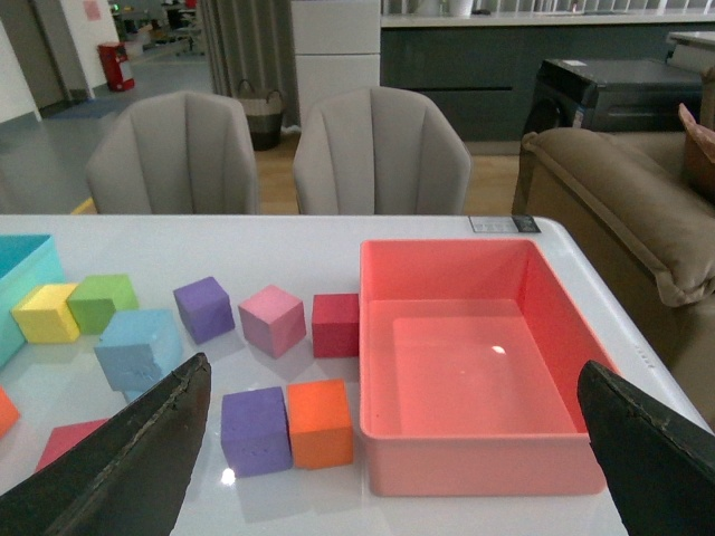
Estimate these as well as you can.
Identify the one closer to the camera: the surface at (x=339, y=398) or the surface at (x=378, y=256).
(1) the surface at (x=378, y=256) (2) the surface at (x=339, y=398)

2

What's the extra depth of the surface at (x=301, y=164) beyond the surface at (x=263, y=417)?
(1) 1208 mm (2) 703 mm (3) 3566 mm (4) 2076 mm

2

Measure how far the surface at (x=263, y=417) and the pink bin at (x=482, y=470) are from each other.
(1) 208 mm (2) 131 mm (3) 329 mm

1

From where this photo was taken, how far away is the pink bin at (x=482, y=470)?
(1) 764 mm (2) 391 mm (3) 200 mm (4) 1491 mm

2

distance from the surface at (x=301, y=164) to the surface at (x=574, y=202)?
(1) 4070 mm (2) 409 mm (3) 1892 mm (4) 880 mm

4

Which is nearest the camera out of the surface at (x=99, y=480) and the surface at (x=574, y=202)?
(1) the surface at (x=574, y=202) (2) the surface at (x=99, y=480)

2

